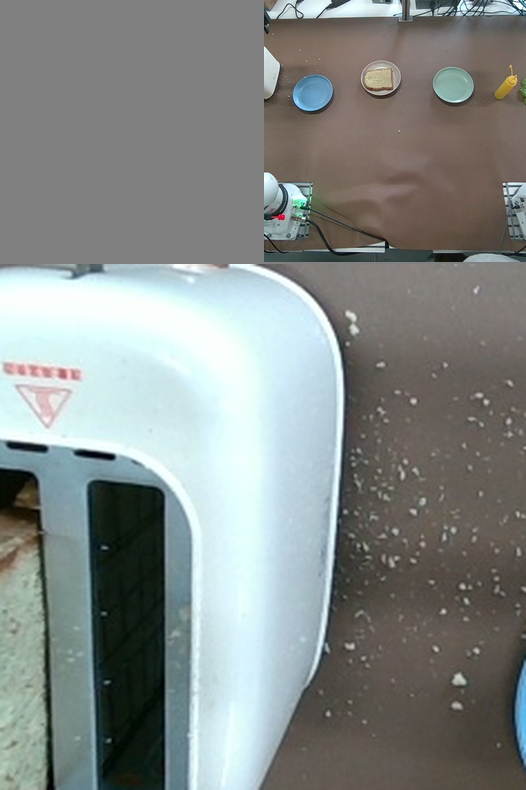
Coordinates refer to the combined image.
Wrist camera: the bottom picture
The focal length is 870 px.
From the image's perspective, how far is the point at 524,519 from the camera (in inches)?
16.67

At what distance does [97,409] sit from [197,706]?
10.4cm

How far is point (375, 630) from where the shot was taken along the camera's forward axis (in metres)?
0.463

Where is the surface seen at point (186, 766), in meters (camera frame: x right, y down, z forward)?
(-0.026, 0.086, 0.319)

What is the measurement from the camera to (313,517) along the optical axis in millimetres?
370

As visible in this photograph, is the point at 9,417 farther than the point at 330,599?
No

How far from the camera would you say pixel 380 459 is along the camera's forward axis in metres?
0.432

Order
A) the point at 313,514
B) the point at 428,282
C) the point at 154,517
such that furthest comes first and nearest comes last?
1. the point at 428,282
2. the point at 313,514
3. the point at 154,517

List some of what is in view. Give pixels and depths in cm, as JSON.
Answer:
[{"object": "white toaster", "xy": [255, 447], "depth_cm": 28.6}]

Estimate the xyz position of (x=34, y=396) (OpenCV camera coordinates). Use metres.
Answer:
(-0.068, -0.040, 0.285)

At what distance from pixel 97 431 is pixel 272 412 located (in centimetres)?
5.6

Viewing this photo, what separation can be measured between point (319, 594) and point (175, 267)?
0.538 feet

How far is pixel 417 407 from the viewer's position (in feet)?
1.375

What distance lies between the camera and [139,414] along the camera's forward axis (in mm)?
279

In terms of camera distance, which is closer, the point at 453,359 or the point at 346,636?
the point at 453,359

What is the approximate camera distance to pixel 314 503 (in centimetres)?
37.3

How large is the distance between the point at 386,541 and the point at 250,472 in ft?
0.572

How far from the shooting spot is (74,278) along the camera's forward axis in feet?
0.937
